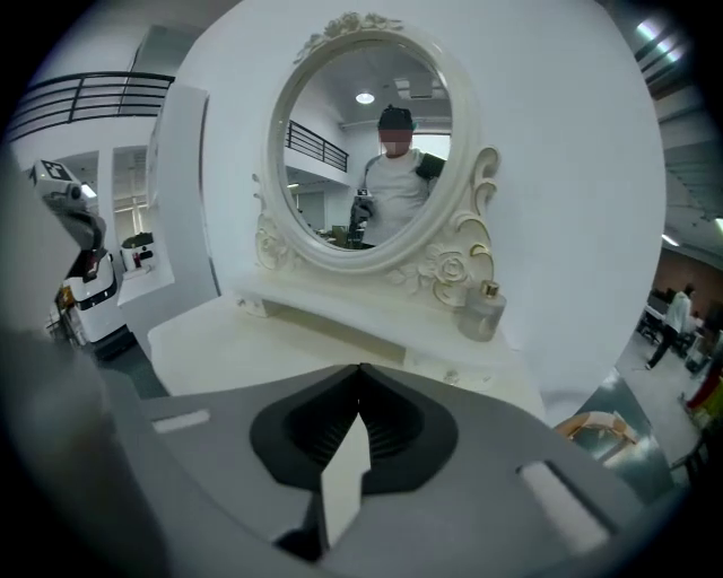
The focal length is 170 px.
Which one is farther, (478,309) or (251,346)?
(251,346)

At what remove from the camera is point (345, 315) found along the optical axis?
34.9 cm

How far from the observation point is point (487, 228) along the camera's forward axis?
0.267 metres

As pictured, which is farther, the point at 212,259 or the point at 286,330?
the point at 212,259

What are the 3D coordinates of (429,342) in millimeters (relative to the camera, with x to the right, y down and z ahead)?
(116, 97, 278)

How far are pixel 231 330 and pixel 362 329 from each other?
14.85 inches

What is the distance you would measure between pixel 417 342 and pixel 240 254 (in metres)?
0.788

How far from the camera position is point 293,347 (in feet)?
1.226

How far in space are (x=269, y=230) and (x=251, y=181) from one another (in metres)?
0.220

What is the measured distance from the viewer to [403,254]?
0.341 m

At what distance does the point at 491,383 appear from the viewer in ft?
0.829

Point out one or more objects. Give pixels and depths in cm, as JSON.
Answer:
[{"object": "bottle", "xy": [486, 312], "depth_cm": 24.4}]

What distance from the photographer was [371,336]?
417 millimetres

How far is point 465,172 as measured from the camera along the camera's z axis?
240 millimetres

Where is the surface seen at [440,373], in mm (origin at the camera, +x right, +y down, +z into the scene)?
(138, 156, 272)

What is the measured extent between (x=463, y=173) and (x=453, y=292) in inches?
9.05

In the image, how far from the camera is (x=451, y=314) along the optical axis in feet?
1.117

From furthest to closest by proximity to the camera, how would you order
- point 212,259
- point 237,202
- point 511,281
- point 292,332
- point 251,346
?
1. point 212,259
2. point 237,202
3. point 292,332
4. point 251,346
5. point 511,281
